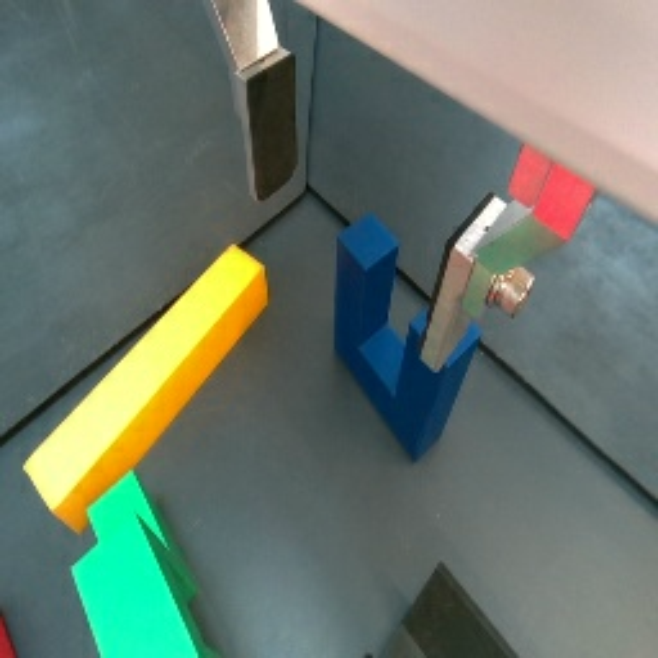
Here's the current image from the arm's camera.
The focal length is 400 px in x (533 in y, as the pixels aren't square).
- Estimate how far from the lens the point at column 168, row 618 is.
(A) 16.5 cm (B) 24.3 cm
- (A) 16.5 cm
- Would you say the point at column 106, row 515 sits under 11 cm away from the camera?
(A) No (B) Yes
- (A) No
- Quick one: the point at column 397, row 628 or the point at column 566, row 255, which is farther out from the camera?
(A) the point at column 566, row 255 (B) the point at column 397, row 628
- (A) the point at column 566, row 255
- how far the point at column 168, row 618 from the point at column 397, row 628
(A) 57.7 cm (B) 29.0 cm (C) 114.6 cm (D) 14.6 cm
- (D) 14.6 cm
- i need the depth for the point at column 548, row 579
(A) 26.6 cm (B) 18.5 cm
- (A) 26.6 cm
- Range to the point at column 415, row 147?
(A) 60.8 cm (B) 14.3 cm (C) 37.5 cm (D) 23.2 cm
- (C) 37.5 cm
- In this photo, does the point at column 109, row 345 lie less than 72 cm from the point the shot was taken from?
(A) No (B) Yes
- (B) Yes
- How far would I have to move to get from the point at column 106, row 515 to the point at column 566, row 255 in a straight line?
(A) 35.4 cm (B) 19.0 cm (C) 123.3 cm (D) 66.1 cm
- (A) 35.4 cm
